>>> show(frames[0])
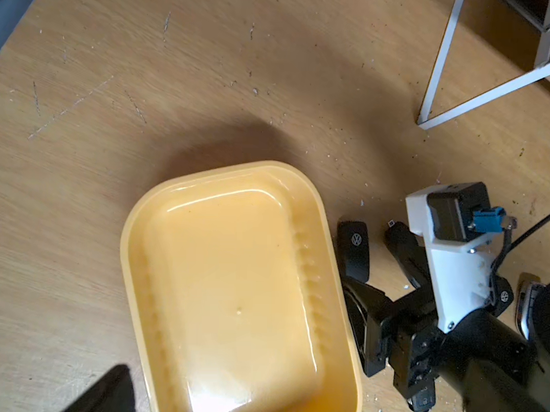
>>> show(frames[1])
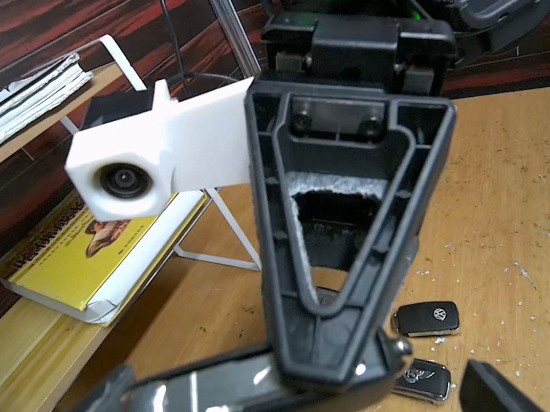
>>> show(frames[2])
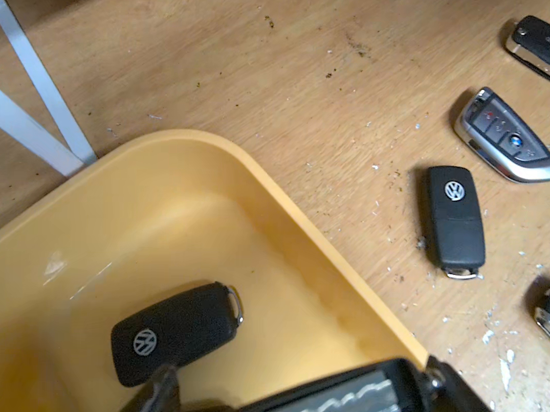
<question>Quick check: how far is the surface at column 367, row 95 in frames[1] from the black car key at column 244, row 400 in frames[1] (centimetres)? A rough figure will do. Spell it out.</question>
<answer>eight centimetres</answer>
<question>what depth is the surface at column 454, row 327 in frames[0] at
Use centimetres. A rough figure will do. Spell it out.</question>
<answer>twenty-four centimetres</answer>
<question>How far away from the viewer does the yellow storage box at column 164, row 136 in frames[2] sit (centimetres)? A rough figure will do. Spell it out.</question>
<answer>eighteen centimetres</answer>
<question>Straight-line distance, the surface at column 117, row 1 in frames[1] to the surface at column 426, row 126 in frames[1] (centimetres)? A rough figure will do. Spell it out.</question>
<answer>sixty-eight centimetres</answer>
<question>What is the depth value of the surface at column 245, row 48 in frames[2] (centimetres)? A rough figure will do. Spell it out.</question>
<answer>twenty-seven centimetres</answer>
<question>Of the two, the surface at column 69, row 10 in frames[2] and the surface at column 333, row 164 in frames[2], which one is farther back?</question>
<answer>the surface at column 69, row 10 in frames[2]</answer>
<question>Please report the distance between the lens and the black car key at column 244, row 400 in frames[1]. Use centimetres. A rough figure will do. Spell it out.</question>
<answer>eight centimetres</answer>
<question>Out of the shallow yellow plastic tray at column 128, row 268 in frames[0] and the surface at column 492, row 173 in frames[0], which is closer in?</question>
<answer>the shallow yellow plastic tray at column 128, row 268 in frames[0]</answer>
